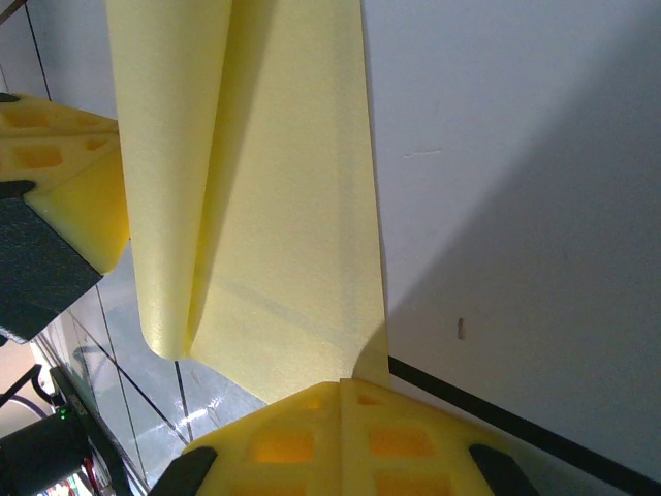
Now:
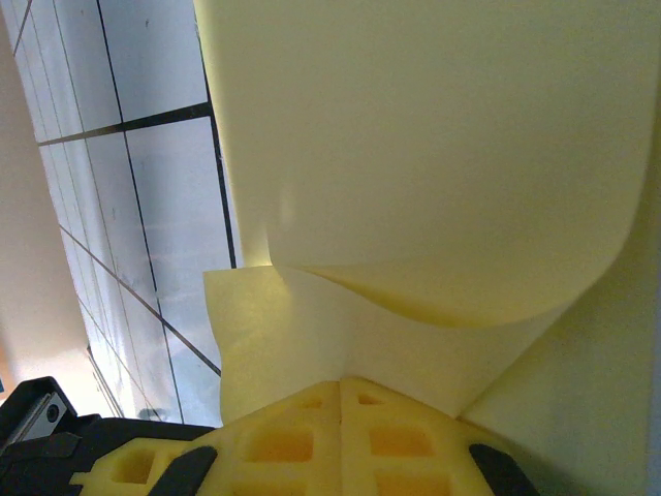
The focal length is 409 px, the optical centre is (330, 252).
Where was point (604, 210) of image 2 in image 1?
out of view
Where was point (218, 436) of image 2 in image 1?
on the gripper
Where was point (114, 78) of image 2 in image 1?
out of view
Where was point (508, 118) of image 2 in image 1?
out of view
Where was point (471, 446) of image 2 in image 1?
on the gripper
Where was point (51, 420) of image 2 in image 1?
out of view
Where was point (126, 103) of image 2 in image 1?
out of view
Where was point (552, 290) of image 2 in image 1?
out of view
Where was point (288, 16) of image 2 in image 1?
out of view
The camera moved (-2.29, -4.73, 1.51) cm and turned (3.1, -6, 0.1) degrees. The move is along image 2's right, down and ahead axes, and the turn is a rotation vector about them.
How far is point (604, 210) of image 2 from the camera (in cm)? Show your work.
Match in image 1: out of view, so can't triangulate
Depth by eye ≈ 4.7 cm
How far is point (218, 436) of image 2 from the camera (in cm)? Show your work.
Match in image 1: it moves with the camera, so can't triangulate
Depth by eye ≈ 6.7 cm
